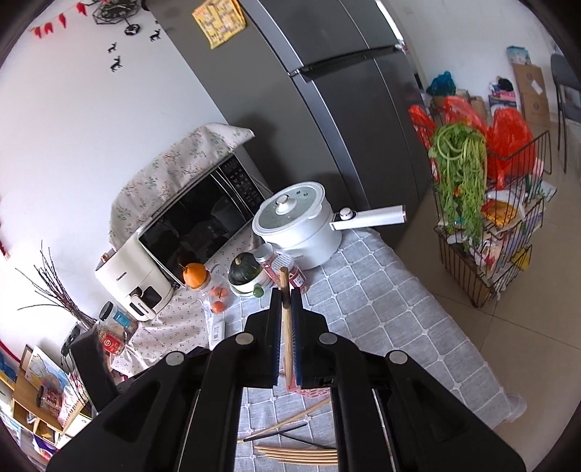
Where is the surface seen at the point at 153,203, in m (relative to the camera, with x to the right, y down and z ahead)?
(-0.413, -0.114, 0.599)

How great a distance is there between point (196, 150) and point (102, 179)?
1.787 feet

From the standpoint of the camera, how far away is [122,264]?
25.26 inches

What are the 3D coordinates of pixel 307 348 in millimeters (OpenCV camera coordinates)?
(8, 40, 76)

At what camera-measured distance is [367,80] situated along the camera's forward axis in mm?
613

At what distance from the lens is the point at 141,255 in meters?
0.720

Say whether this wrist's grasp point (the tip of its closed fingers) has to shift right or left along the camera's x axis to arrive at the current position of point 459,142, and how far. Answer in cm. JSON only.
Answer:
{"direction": "right", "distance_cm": 29.6}

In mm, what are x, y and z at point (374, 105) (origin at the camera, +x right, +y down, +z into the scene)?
(317, -484, 654)

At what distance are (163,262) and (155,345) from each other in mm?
372

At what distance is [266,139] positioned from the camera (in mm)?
863

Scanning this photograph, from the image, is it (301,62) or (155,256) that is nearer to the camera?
(301,62)

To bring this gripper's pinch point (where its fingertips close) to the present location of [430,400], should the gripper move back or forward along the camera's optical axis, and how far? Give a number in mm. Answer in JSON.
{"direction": "back", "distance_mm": 84}

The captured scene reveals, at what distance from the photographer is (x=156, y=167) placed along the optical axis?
0.585 metres

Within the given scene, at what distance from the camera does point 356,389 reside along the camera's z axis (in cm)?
5.1

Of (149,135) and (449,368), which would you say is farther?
(149,135)

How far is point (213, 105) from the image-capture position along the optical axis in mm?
912

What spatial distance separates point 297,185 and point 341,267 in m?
0.294

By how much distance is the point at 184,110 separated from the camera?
84.9 centimetres

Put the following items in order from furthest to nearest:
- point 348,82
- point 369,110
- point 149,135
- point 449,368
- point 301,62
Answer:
point 149,135
point 369,110
point 348,82
point 301,62
point 449,368

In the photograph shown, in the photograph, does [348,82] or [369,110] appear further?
[369,110]

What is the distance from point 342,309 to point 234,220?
50.1 centimetres

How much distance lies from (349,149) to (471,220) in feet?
1.357

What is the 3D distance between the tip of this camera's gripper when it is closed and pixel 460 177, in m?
0.385

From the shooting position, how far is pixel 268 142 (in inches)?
33.97

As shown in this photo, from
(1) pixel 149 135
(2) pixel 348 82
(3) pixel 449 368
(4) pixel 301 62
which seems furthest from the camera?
(1) pixel 149 135

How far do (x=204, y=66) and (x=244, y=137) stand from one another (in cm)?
46.6

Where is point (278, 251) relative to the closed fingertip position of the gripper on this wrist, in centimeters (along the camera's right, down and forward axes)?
(-2.3, -0.7, 48.0)
